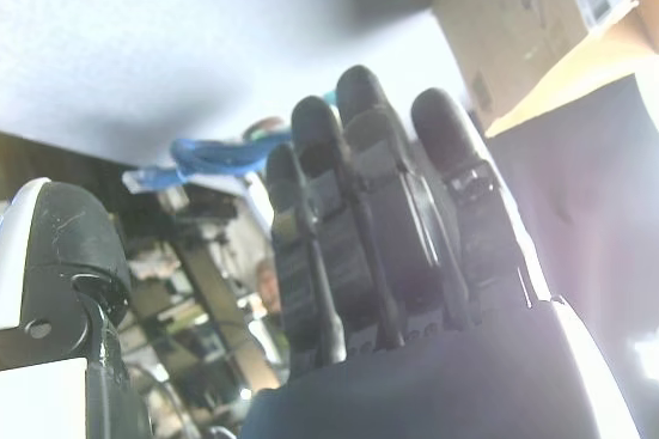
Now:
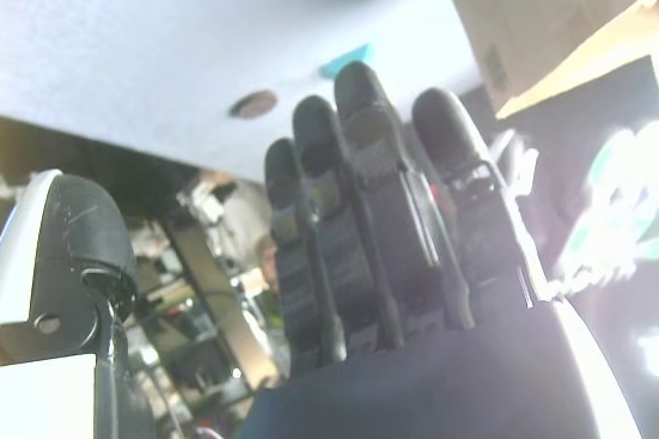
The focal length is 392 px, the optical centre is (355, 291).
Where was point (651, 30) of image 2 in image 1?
[624, 54]
